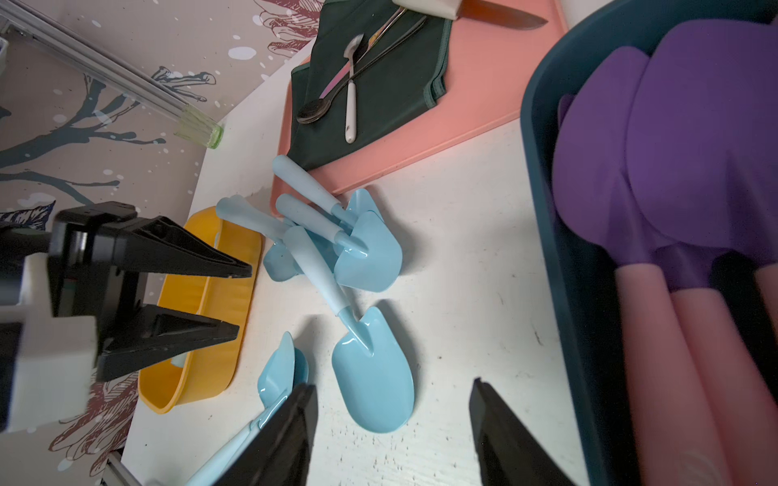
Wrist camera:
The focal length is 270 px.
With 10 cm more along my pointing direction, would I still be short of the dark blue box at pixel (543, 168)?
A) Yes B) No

B

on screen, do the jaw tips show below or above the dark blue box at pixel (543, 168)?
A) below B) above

A

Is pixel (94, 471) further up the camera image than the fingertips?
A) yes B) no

B

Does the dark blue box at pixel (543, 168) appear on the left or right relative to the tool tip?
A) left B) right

B

